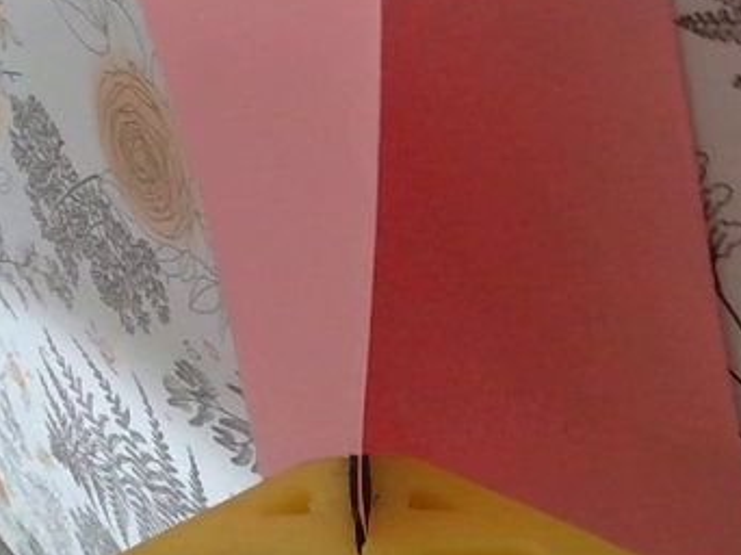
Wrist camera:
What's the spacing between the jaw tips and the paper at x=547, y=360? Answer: 3.2 centimetres
